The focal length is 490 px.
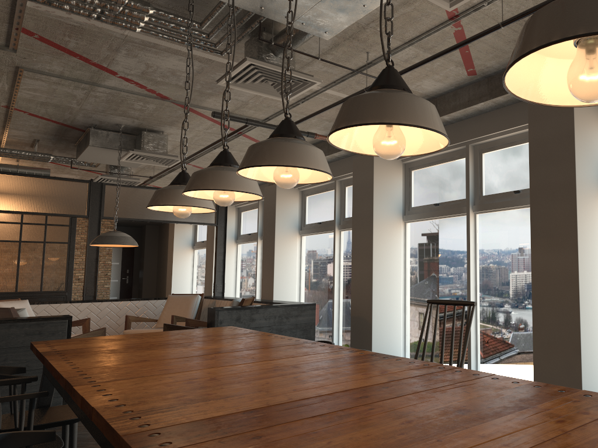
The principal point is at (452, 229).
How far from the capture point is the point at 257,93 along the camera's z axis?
413cm

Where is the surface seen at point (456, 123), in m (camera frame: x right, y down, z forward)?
(0.03, -1.19, 5.49)

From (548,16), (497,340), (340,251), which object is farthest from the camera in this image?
(340,251)

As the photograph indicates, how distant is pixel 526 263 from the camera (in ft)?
16.1

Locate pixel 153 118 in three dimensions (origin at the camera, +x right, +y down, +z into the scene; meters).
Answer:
(-3.68, -1.35, 5.96)

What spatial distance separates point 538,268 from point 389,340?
2.57m

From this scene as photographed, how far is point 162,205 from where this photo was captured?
2.68 m

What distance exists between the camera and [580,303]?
151 inches

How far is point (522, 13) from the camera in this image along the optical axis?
301cm

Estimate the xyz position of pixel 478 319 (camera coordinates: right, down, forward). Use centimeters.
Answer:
(28, 100, 531)

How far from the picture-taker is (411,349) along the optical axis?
6.07m

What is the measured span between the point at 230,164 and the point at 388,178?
12.4 feet

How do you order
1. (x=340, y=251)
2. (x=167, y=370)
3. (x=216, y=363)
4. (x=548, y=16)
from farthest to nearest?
(x=340, y=251)
(x=216, y=363)
(x=167, y=370)
(x=548, y=16)

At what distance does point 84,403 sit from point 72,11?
2.88 meters

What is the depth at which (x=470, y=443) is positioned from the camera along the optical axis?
107 cm

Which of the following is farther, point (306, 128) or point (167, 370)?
point (306, 128)

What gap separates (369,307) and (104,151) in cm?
427

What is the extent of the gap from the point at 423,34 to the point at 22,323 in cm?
410

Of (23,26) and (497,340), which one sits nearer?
(23,26)

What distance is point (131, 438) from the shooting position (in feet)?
3.70

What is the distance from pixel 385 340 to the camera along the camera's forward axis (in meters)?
5.90

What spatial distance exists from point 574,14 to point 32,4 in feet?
14.2
